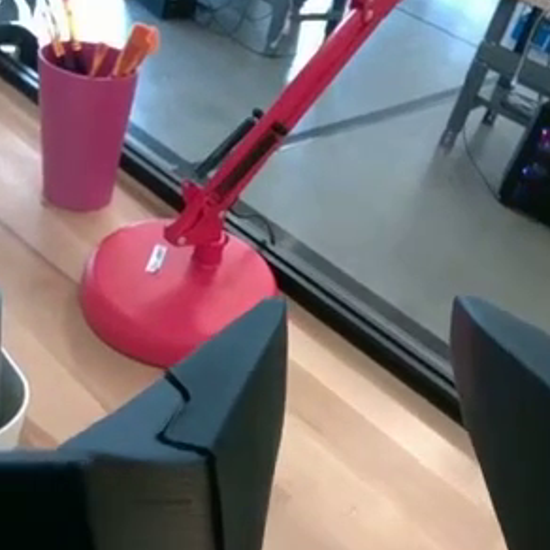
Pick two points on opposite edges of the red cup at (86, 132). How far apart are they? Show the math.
Real size ≈ 6.4 cm
Edge pixels: (42, 124), (123, 139)
Size in pixels = √((123 - 42)² + (139 - 124)²) = 82 px
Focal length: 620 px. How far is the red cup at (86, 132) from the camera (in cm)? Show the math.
Distance = focal length · real size / size in pixels = 620 · 6.4 / 82 = 48.4 cm
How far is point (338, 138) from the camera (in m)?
2.832
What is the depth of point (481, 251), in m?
2.358
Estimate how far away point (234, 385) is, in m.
0.072
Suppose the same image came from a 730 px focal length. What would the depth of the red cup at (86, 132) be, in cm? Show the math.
Distance = focal length · real size / size in pixels = 730 · 6.4 / 82 = 57.0 cm
